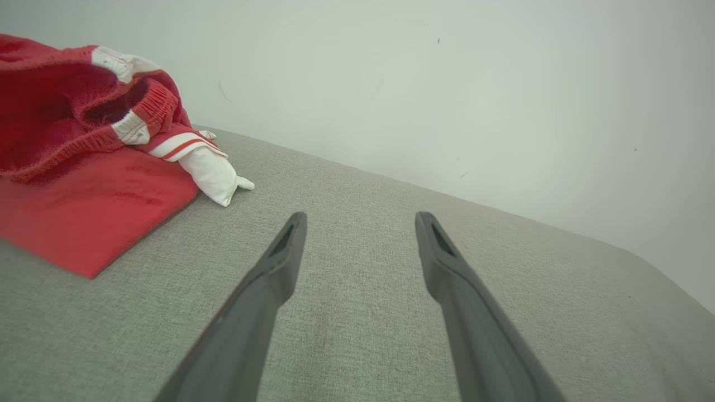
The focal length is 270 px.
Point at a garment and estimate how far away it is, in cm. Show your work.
Location: (84, 168)
Edge pixels: (113, 50), (113, 260)
Size in pixels = 260 − 50 = 210 px
Actual size ≈ 13.4 cm
Depth = focal length × actual size ÷ size in pixels = 270 × 13.4 ÷ 210 = 17.2 cm
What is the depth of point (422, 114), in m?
0.569
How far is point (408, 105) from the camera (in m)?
0.561
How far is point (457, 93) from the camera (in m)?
0.551
